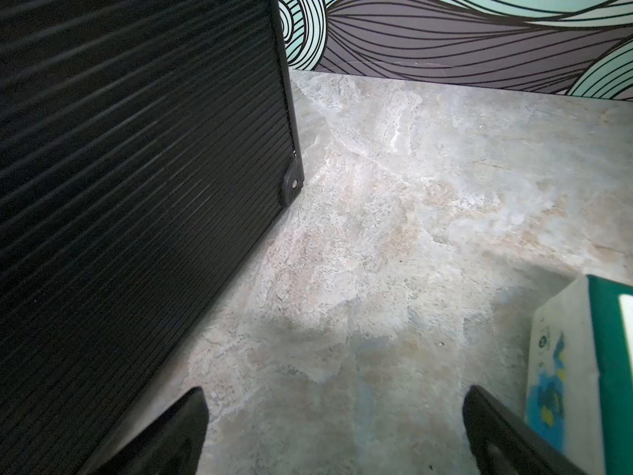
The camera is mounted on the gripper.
1. Tell me the distance from the viewpoint to the surface at (489,419). Measure in mm. Return JSON.
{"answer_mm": 75}
2. in the picture how much farther away the surface at (397,431) is than the surface at (521,455)
Measure in mm. Return JSON.
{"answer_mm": 71}
3. nearer the camera? the surface at (565,447) or the surface at (412,127)
Return JSON.
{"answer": "surface at (565,447)"}
4. Could you tell me how far apart the surface at (489,419) and the surface at (521,455) really are in mm? Return JSON.
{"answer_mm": 13}
5. Given 120 millimeters, is the surface at (336,118) nearer the camera than that? Return JSON.
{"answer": false}
